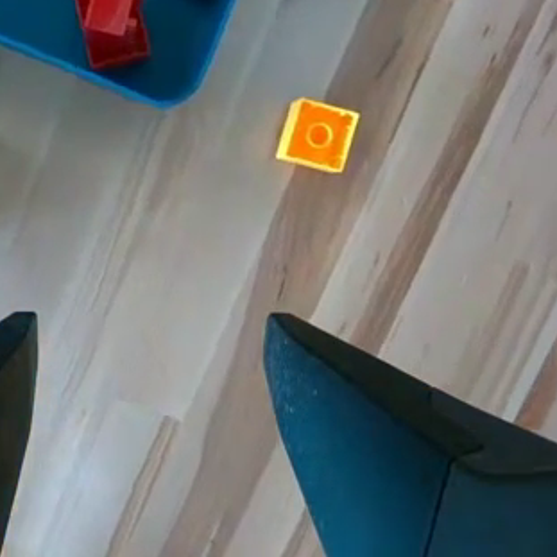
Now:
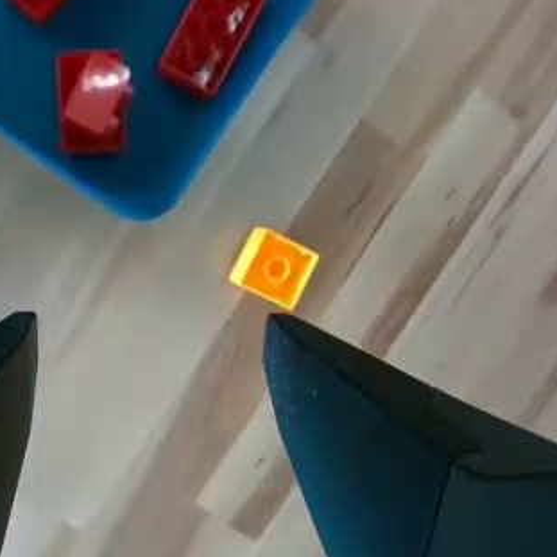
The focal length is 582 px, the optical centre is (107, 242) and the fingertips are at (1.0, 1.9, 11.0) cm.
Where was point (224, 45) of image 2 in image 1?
out of view
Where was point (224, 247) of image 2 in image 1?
[265, 128]
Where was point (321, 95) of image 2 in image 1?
out of view
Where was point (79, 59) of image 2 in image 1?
out of view
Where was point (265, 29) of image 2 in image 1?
out of view
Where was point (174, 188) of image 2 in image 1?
[196, 73]
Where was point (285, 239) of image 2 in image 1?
[322, 104]
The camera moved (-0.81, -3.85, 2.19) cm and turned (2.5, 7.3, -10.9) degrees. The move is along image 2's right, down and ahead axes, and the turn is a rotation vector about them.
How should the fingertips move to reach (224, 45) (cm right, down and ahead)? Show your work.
Same point in image 1: out of view, so can't triangulate
Estimated depth ~ 29.7 cm
Right of the camera = (x - centre x) * depth / focal length = (224 - 107) * 29.7 / 582 = 6.0 cm
Down from the camera = (y - centre y) * depth / focal length = (45 - 242) * 29.7 / 582 = -10.1 cm
From the fingertips = (right, down, depth) - fingertips = (6.0, -10.1, 29.7) - (1.0, 1.9, 11.0) = (5.0, -12.0, 18.7) cm
Between the fingers? no
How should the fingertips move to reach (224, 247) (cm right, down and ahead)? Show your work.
Same point in image 1: (265, 128)
Lens distortion: small
With the camera's turn undone = (265, 128) rotated by (-2.5, -7.3, 10.9) degrees = (203, 181)
Shift in y = 181 - 247 = -66 px
Pixels from centre = 181 - 242 = -61 px
Depth = (focal length * move down - pixels from centre * move ahead) / shift = (582 * (-3.85) - (-61) * 2.19) / (-66) = (-2240.7 - (-133.59)) / (-66) = -2107.11 / (-66) = 31.9 cm
Right of the camera = (x - centre x) * depth / focal length = (224 - 107) * 31.9 / 582 = 6.4 cm
Down from the camera = (y - centre y) * depth / focal length = (247 - 242) * 31.9 / 582 = 0.3 cm
From the fingertips = (right, down, depth) - fingertips = (6.4, 0.3, 31.9) - (1.0, 1.9, 11.0) = (5.4, -1.6, 20.9) cm
Between the fingers? no
